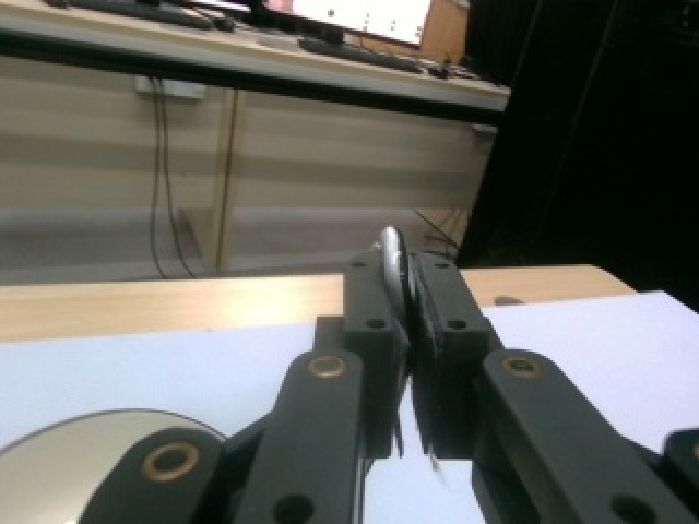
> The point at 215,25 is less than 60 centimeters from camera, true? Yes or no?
no
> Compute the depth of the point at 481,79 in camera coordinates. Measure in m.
Roughly 1.849 meters from the viewpoint.
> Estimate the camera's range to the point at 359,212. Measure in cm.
It's 205.3 centimeters away.
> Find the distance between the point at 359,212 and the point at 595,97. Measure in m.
Estimated: 1.017 meters.
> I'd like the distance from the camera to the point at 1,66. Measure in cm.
102.6 centimeters or so.
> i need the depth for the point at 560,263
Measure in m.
About 1.499 meters from the camera.
